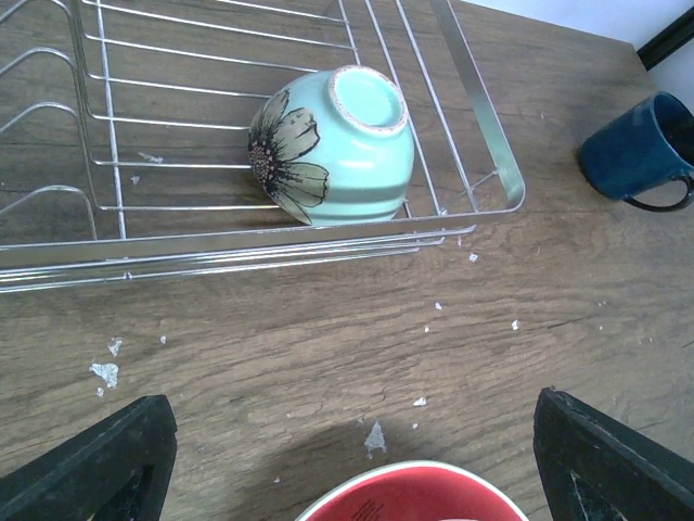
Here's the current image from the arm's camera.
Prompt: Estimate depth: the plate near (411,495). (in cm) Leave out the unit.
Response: 24

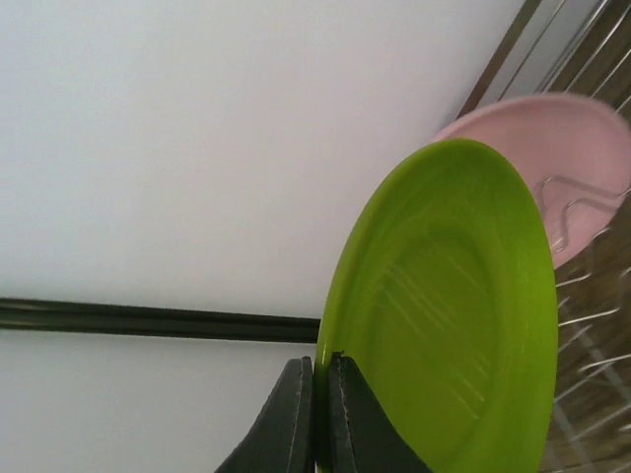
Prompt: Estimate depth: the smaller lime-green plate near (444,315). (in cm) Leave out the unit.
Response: 15

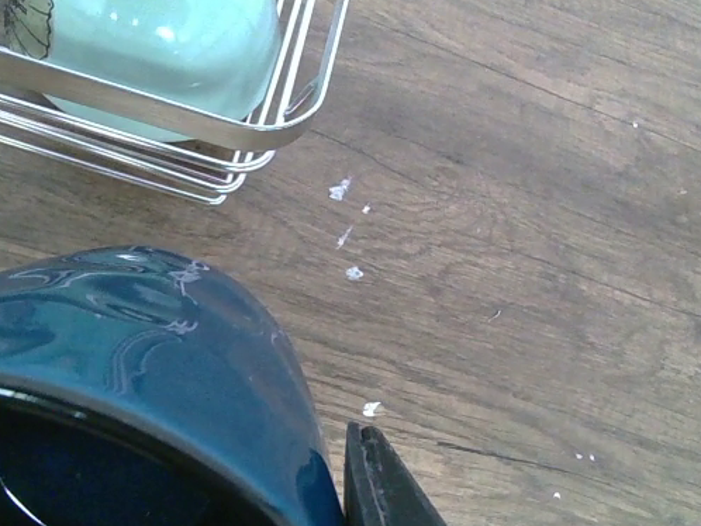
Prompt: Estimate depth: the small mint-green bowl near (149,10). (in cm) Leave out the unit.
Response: 19

